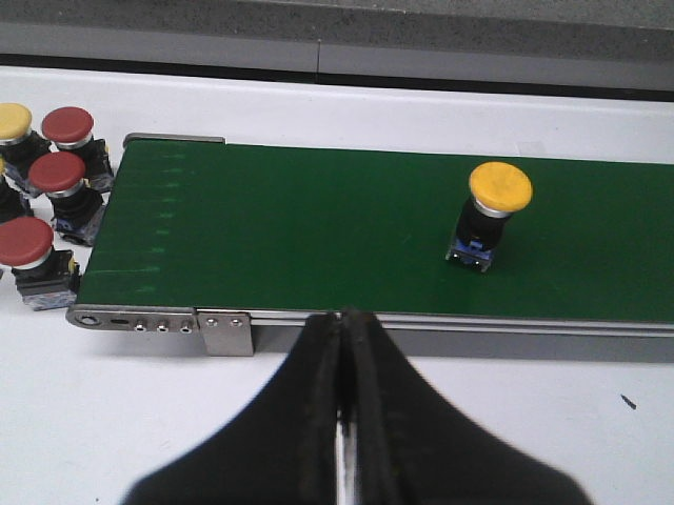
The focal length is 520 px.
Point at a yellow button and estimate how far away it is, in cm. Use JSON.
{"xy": [499, 184], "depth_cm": 31.2}
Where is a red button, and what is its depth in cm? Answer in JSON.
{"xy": [26, 237], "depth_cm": 34.6}
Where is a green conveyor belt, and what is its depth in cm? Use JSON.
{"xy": [214, 225], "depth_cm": 37.0}
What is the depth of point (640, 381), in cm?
39.9
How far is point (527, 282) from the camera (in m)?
0.361
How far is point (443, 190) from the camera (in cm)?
40.6
